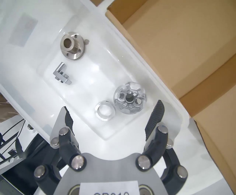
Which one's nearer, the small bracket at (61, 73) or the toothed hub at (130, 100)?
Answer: toothed hub
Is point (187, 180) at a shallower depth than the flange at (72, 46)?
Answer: No
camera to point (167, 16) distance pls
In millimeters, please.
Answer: 163
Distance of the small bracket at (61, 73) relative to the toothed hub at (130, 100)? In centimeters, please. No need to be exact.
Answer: 18
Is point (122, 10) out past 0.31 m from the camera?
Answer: No
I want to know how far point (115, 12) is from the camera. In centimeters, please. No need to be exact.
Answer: 13
